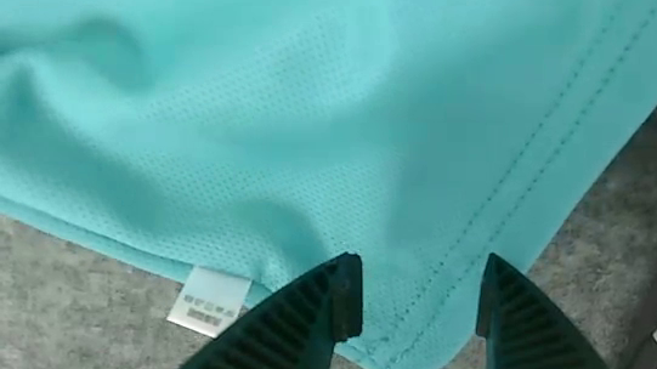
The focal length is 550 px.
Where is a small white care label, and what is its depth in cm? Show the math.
Location: (209, 301)
Opposite edges: (197, 331), (220, 272)
Apparent size = sqrt((220 - 197)^2 + (331 - 272)^2) = 63 px
Real size ≈ 1.8 cm
Depth = focal length * real size / apparent size = 550 * 1.8 / 63 = 15.7 cm
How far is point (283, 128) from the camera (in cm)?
12.9
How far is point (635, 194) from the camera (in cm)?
14.4
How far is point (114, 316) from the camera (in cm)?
16.3
